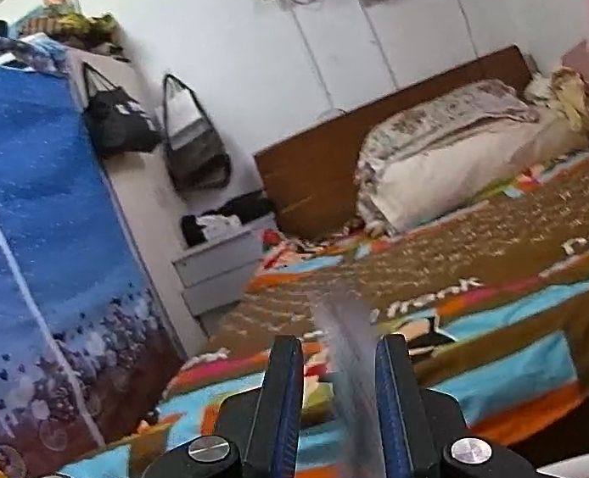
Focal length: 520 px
What's the distance from my viewpoint to the spot at x=137, y=220?
A: 937 cm
B: 221 cm
C: 1930 cm
D: 455 cm
Answer: B
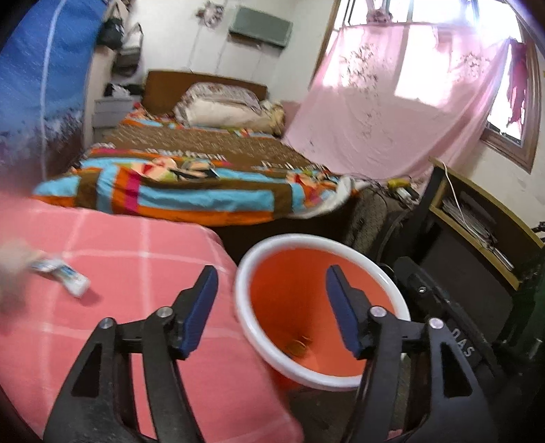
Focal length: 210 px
What's the distance from my viewpoint to the spot at x=220, y=289?
A: 24 cm
B: 51 cm
Answer: A
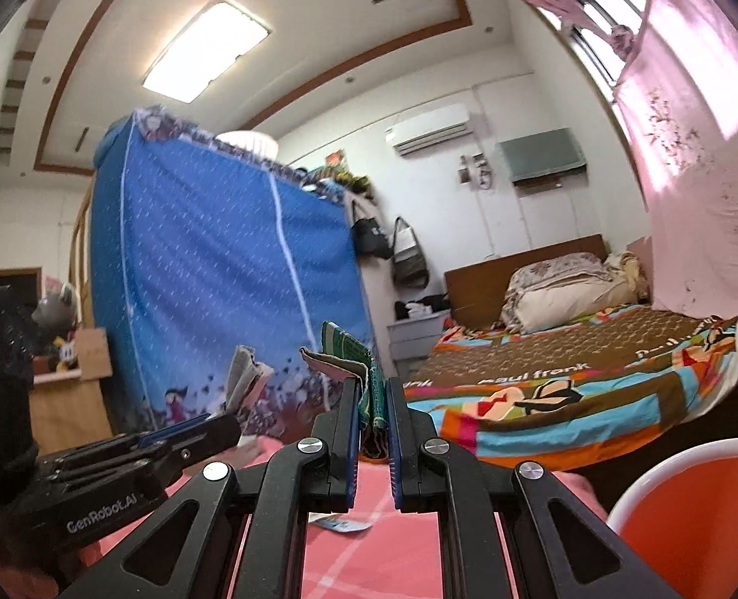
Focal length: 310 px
What's the distance from my viewpoint to the spot at x=406, y=328?
A: 229 cm
B: 494 cm
Answer: A
